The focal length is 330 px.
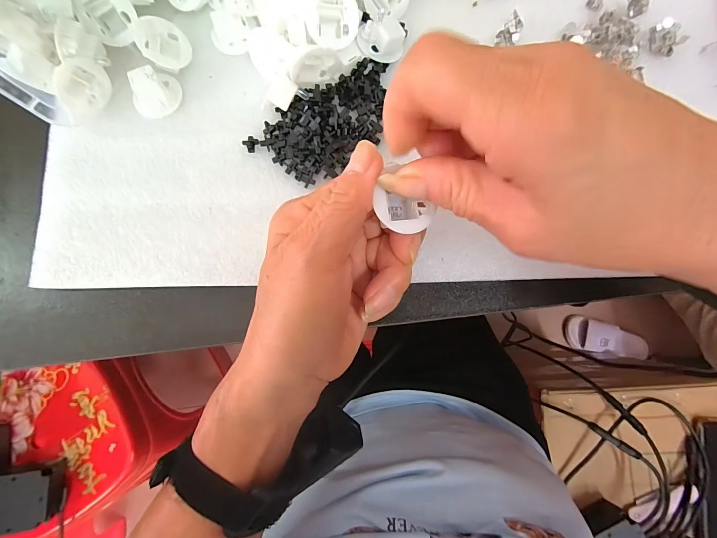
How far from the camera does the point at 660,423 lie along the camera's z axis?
1.521 ft

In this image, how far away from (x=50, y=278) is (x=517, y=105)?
0.280 m

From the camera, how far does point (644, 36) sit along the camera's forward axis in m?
0.224

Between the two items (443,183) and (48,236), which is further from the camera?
(48,236)

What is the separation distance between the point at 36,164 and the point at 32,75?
58 mm

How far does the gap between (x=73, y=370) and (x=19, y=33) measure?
53.0 centimetres

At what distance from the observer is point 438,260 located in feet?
0.691

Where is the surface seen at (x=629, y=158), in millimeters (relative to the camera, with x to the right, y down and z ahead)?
(77, -31, 93)

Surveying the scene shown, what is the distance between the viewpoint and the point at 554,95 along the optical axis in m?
0.088

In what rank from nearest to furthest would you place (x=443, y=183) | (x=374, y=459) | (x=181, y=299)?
(x=443, y=183) < (x=181, y=299) < (x=374, y=459)

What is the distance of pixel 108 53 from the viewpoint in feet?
0.727

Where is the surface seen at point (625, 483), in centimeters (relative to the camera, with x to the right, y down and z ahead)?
(36.6, 29.3, 45.0)

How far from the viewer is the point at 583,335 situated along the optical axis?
0.931 m

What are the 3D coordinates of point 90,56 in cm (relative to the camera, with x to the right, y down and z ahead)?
(-16.9, -13.4, 20.8)

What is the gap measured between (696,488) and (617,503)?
10.7 centimetres

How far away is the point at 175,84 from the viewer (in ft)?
0.747

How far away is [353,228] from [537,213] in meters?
0.071

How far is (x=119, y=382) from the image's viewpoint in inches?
21.42

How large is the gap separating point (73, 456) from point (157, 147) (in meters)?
0.565

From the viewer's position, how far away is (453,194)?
13.1 cm

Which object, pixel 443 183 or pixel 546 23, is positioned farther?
pixel 546 23

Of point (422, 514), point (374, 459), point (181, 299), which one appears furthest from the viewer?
point (374, 459)
